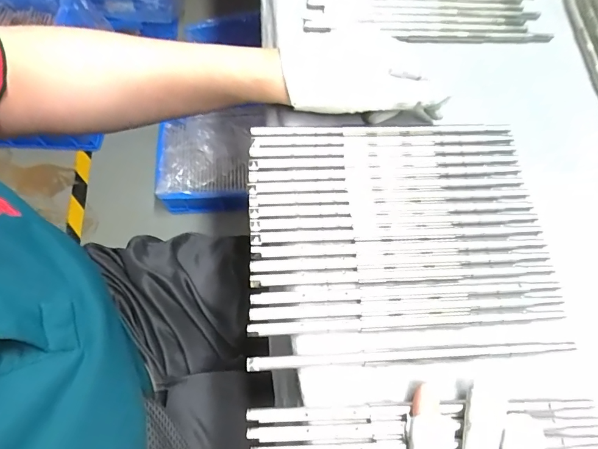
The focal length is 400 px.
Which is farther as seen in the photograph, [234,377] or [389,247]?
[234,377]

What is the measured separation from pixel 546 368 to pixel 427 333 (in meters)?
0.077

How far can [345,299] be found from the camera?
26.7cm

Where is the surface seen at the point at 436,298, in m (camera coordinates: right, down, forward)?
(0.093, 0.049, 0.268)

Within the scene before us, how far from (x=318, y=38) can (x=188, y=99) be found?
0.281 meters

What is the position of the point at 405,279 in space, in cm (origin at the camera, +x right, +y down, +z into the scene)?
(7.3, 3.8, 27.4)

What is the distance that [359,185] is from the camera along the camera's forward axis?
301 mm

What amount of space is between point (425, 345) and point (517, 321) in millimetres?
67

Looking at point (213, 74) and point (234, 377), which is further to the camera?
point (234, 377)

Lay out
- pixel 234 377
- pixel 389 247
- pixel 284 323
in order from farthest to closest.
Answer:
1. pixel 234 377
2. pixel 389 247
3. pixel 284 323

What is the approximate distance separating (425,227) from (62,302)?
0.768 ft

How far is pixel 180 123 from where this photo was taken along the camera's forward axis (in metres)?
1.022

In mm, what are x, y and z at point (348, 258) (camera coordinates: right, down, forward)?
(35, 24, 278)

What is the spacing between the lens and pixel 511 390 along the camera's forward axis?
9.76 inches

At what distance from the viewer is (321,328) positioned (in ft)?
0.852

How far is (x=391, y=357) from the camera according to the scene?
0.831ft

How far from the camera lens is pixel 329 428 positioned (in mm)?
234

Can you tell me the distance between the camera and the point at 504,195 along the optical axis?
0.306 metres

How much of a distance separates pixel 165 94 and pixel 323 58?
0.335 meters

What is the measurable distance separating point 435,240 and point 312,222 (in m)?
0.089

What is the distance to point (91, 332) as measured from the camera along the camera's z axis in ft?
0.692

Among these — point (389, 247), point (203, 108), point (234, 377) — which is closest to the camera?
point (389, 247)
